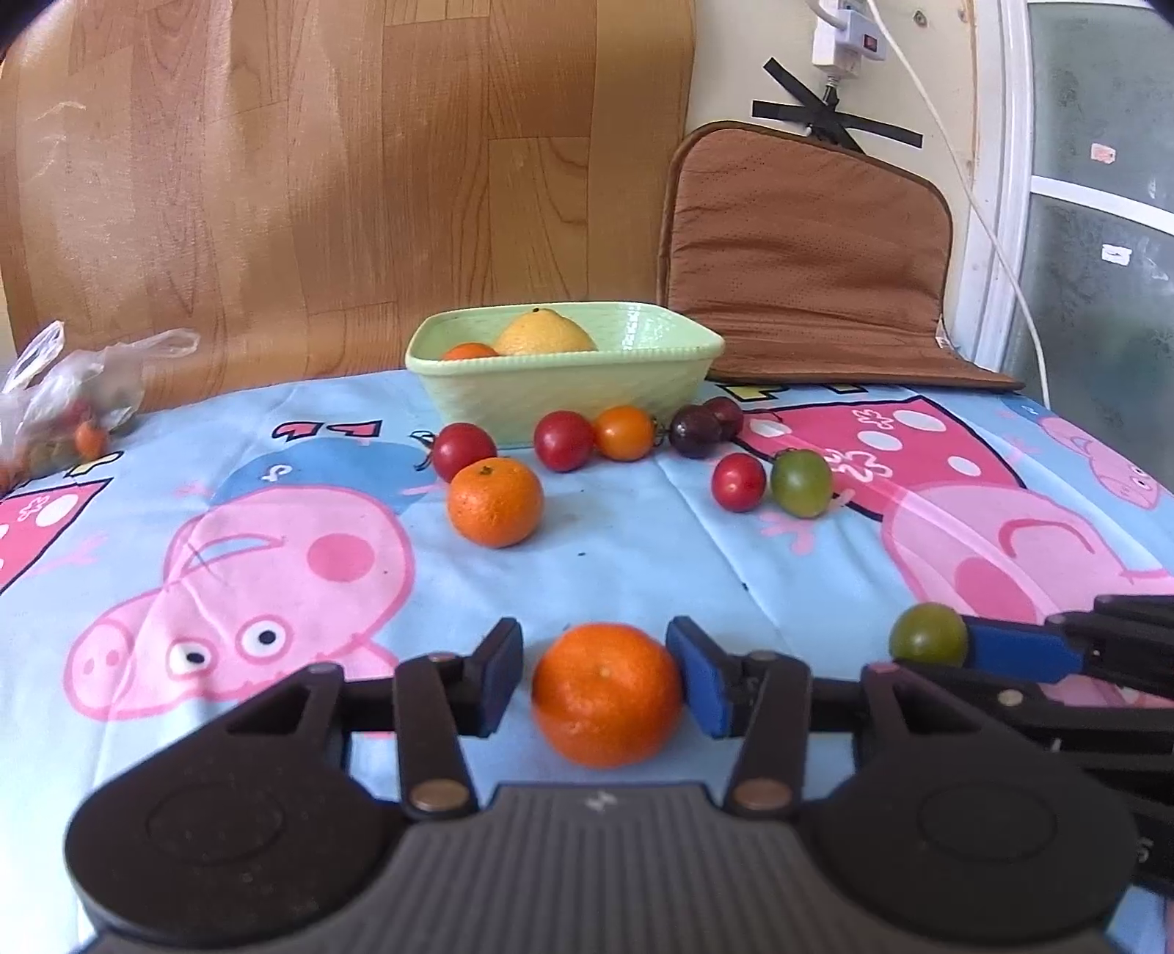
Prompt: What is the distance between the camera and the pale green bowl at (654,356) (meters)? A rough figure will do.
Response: 0.26 meters

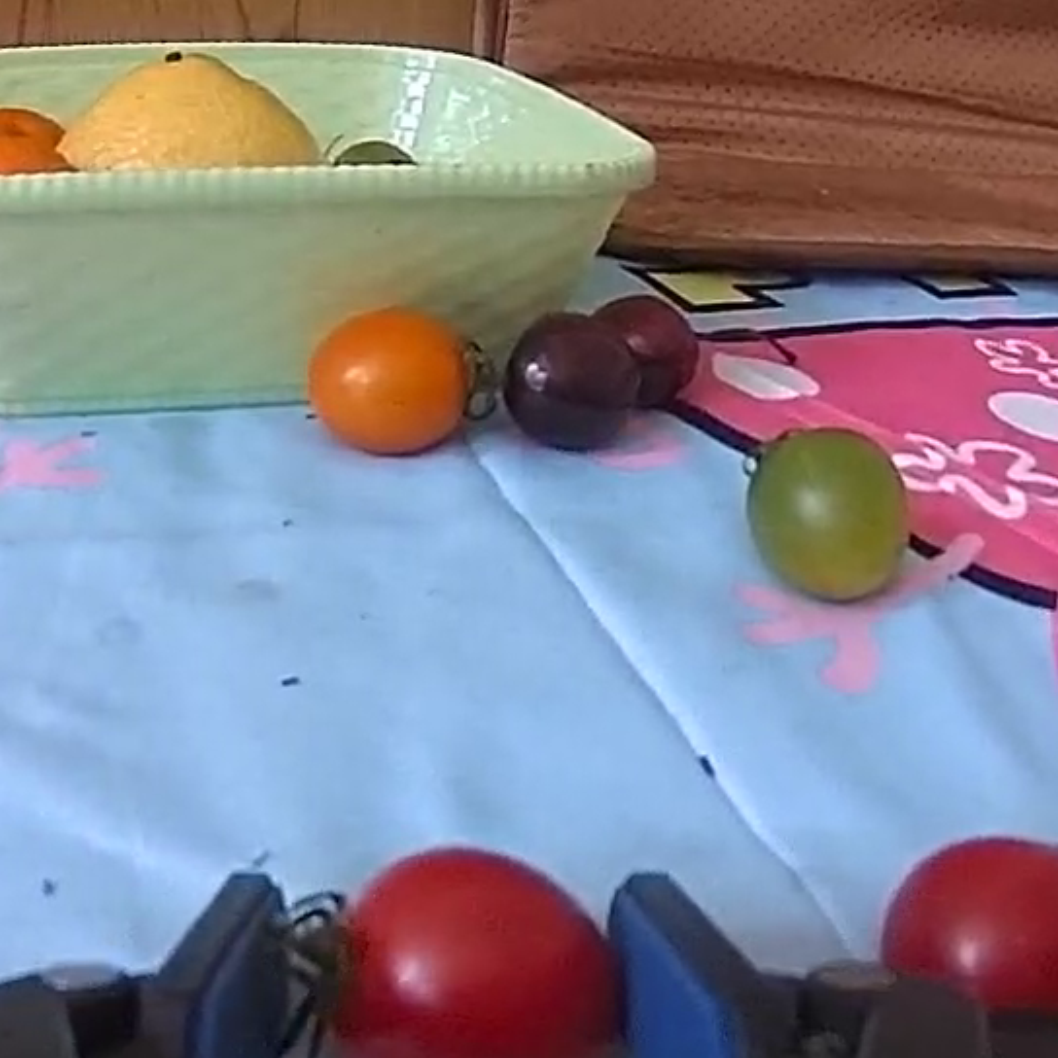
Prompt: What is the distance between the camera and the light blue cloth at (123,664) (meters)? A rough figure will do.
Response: 0.21 meters

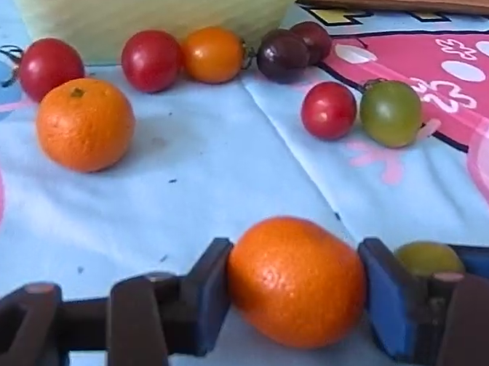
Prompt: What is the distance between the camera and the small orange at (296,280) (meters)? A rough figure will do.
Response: 0.13 meters

